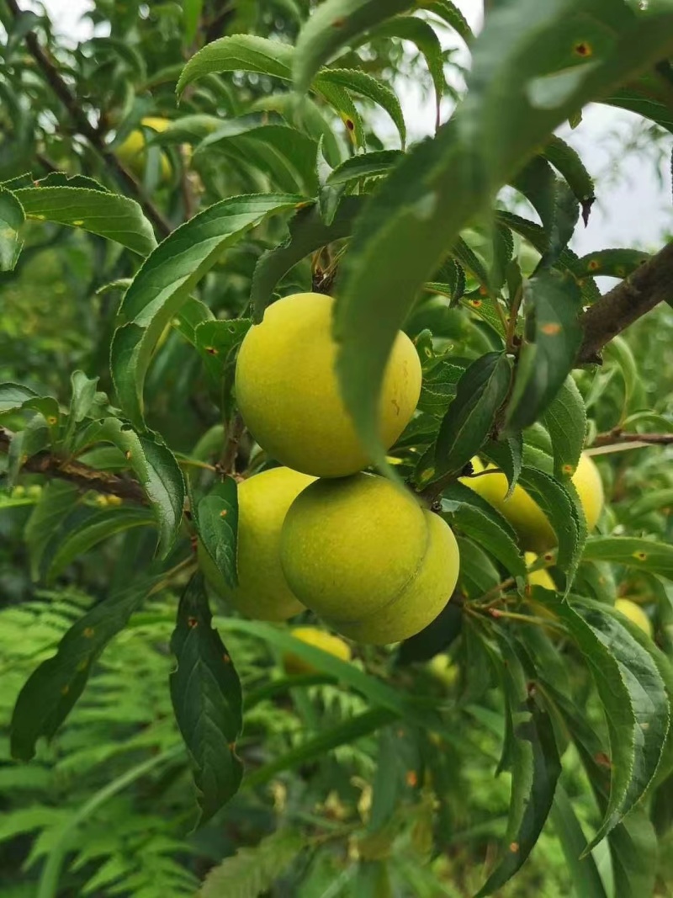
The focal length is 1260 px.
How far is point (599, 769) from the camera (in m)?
0.376
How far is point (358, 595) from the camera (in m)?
0.324
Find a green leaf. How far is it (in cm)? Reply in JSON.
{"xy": [206, 701], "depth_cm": 37.9}
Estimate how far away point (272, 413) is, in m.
0.314
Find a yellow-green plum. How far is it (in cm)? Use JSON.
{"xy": [313, 391], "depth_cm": 30.8}
